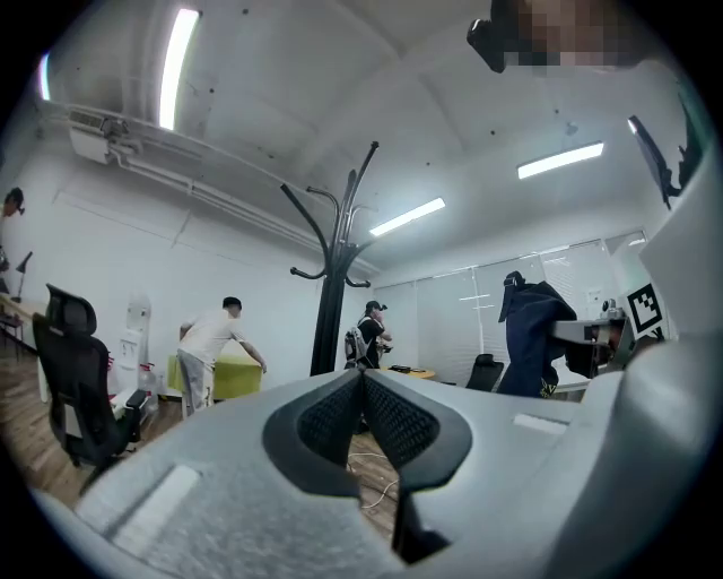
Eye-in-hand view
1. Would you say the point at <423, 240> sits under 3 m away from the camera?
[A] Yes
[B] No
[B]
2. Which is nearer to the camera, would you say: the point at <475, 189> or the point at <235, 208>?
[A] the point at <475, 189>
[B] the point at <235, 208>
[B]
3. Camera-to-point at <367, 336> range?
[A] 5.72 m
[B] 1.25 m
[C] 3.45 m
[D] 2.08 m
[D]
4. I'd like the distance from the camera to the point at <286, 190>.
[A] 0.72 m
[B] 0.35 m
[B]
5. Estimate the camera's range to the point at <410, 247>.
[A] 1.91 m
[B] 3.89 m
[B]
